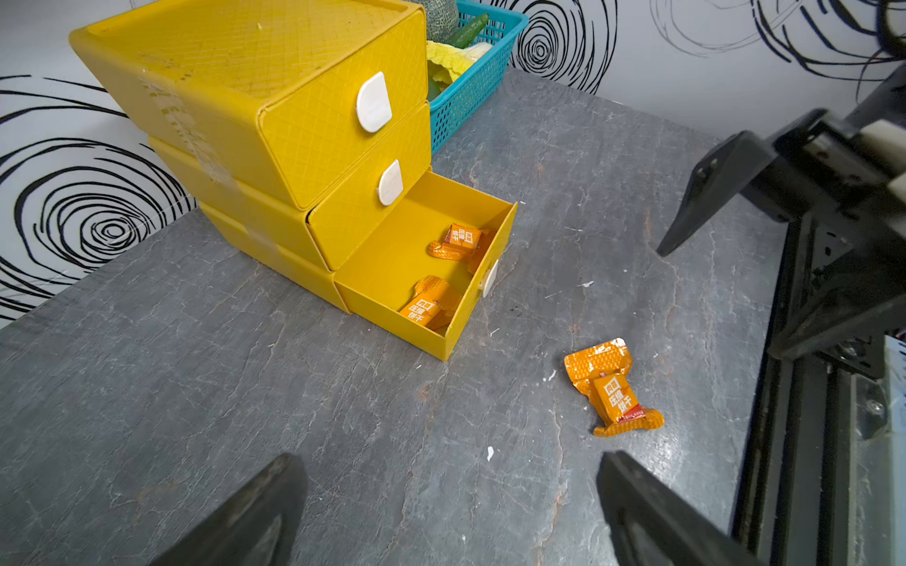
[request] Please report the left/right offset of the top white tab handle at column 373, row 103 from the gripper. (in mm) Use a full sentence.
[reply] The side-to-side move that centers the gripper on the top white tab handle at column 373, row 103 is 60 mm to the left.
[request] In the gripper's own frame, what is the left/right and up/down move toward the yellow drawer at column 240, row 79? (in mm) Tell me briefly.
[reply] It's 138 mm to the left and 108 mm up.
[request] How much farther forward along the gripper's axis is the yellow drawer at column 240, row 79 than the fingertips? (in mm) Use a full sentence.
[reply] Along the tool axis, the yellow drawer at column 240, row 79 sits beyond the tool tip by 183 mm.
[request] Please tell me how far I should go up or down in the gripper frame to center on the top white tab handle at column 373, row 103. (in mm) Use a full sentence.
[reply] The up/down move of the end effector in its own frame that lines it up with the top white tab handle at column 373, row 103 is 96 mm up.
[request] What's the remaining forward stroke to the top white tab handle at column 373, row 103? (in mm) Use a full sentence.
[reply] The remaining forward travel before the fingers are even with the top white tab handle at column 373, row 103 is 221 mm.
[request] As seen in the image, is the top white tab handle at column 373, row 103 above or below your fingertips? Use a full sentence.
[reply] The top white tab handle at column 373, row 103 appears above the fingertips in the image.
